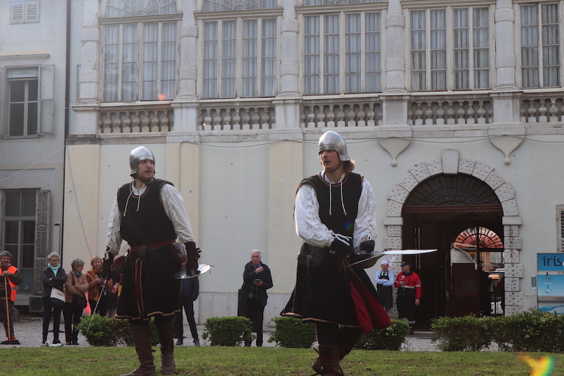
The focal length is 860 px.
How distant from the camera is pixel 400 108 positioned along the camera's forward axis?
20.0 meters

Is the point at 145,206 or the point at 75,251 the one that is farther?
the point at 75,251

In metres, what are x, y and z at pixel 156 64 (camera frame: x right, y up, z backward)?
(-3.12, 3.07, -21.42)

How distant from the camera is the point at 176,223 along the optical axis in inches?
304

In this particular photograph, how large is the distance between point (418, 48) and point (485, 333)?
9762mm

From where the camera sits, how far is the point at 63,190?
22.9 m

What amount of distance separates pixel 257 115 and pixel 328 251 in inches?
555

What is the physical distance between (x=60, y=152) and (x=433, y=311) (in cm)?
1069

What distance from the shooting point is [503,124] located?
63.8 feet

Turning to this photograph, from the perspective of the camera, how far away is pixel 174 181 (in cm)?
2056

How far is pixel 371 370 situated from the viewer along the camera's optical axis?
831 cm

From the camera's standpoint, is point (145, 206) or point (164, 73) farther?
point (164, 73)

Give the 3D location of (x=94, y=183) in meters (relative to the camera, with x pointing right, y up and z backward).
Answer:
(-4.60, 0.12, -21.12)

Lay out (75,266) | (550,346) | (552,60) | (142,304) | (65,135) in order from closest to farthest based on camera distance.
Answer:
1. (142,304)
2. (550,346)
3. (75,266)
4. (552,60)
5. (65,135)

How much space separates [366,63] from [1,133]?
1041 cm

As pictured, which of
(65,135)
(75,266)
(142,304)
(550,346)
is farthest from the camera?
(65,135)

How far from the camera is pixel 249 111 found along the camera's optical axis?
68.6 ft

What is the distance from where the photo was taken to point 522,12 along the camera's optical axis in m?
19.9

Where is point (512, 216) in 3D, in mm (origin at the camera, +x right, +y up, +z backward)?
(5105, -621, -19365)

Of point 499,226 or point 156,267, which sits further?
point 499,226

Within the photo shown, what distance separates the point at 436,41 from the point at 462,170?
3107 millimetres

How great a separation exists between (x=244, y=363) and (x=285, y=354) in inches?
67.3

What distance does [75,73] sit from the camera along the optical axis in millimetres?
23382
